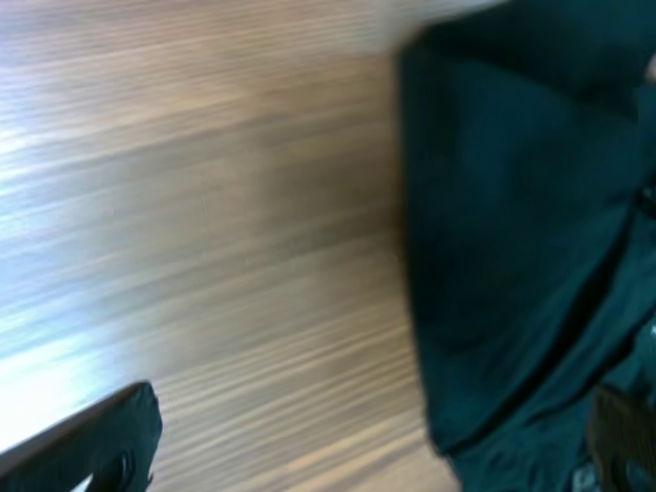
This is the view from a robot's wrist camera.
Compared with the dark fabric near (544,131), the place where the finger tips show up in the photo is lower.
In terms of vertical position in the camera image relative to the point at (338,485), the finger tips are further up.
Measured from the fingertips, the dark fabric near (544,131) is 25.2 cm away.
